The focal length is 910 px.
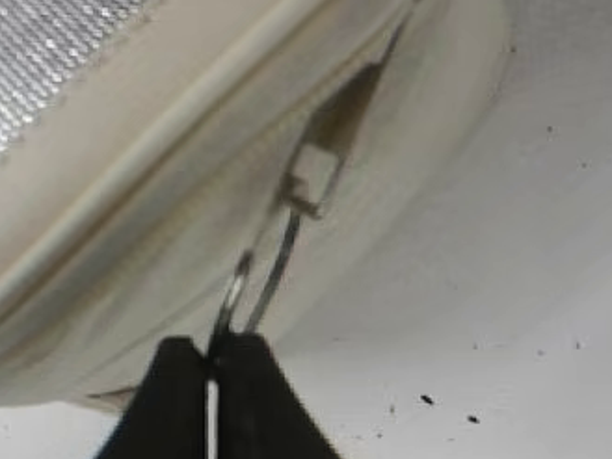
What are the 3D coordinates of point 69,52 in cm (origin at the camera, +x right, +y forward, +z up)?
(-2.9, 11.1, 2.2)

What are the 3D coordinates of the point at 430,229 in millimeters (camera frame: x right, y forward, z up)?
(31, 230, 0)

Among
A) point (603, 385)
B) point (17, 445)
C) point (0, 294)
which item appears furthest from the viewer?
point (17, 445)

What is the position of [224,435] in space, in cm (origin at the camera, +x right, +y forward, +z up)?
(-0.9, 9.6, -2.2)

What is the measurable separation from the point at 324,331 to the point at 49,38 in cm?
13.9

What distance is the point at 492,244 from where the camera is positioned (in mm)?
226

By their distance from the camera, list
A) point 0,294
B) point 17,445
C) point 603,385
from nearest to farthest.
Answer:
point 0,294 → point 603,385 → point 17,445

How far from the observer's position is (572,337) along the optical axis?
21.9cm

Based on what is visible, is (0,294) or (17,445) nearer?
(0,294)

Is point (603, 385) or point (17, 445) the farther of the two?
point (17, 445)

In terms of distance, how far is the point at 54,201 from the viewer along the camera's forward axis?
105 millimetres

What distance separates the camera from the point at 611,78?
22.1 cm

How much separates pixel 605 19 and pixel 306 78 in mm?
132

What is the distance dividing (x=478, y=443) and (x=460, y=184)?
6.2 centimetres

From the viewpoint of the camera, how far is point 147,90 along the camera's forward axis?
4.18 inches

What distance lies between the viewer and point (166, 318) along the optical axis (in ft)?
0.476

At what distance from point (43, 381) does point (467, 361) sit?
0.397ft

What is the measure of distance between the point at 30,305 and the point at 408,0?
0.205 feet

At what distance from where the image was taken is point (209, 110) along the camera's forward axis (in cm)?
10.6

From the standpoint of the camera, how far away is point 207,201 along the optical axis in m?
0.123

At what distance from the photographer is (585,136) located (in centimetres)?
22.1

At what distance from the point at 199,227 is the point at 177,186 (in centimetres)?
1.8
